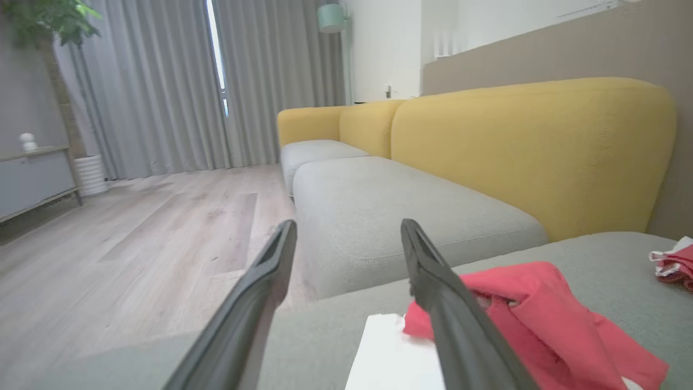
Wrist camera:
the point at (307,41) range from camera (metres) = 3.1
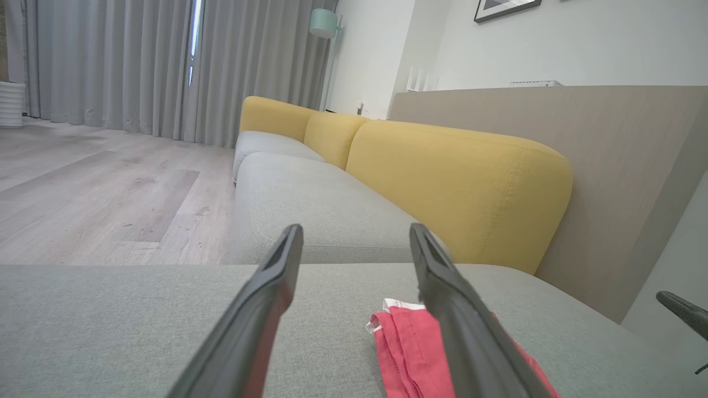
the point at (287,119) range from camera (metres) = 2.6
